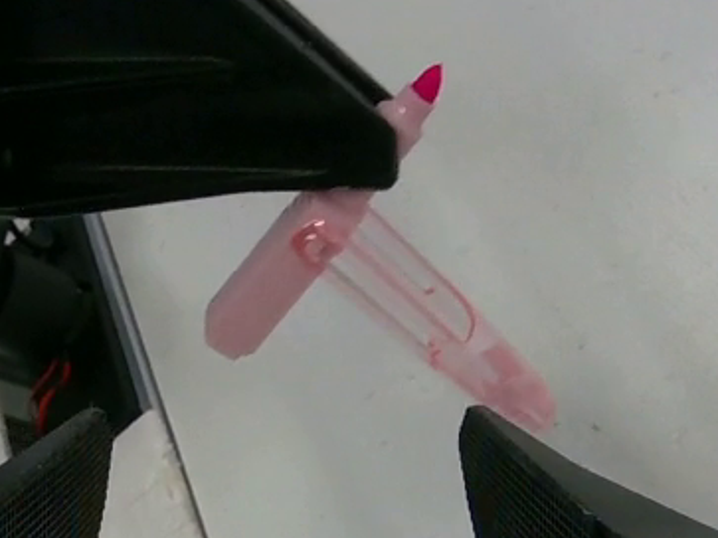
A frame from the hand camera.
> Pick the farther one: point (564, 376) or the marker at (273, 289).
point (564, 376)
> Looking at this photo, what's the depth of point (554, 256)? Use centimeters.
34.0 cm
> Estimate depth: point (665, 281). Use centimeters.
31.2 cm
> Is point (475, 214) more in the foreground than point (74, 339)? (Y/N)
Y
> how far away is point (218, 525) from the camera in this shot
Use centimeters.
37.6 cm
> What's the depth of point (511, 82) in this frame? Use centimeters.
38.5 cm
